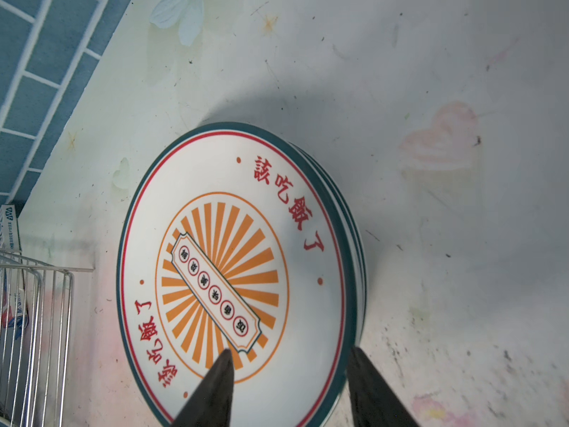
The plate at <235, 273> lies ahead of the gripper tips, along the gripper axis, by 5.7 centimetres.
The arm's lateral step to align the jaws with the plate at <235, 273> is 3.0 centimetres left.
